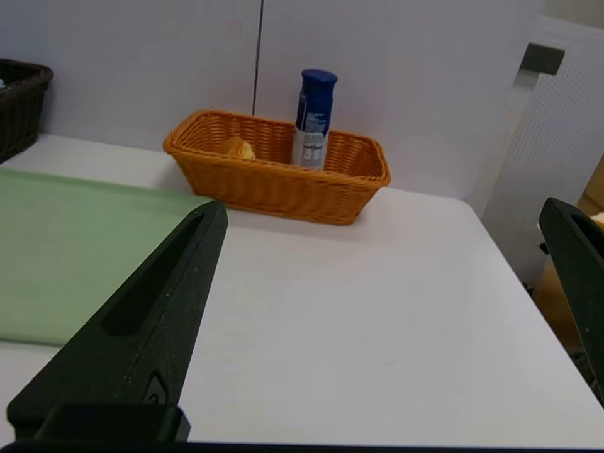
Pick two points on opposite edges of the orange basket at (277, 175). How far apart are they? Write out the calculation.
True size ≈ 27.2 cm
Edges: (163, 148), (384, 186)
Size in pixels = √((384 − 163)² + (186 − 148)²) = 224 px
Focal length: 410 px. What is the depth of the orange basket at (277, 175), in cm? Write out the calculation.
Depth = focal length × true size / size in pixels = 410 × 27.2 / 224 = 49.8 cm
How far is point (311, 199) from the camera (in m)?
0.544
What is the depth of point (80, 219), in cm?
45.8
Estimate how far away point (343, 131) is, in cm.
66.0
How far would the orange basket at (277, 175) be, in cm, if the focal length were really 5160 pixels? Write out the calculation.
Depth = focal length × true size / size in pixels = 5160 × 27.2 / 224 = 626.6 cm
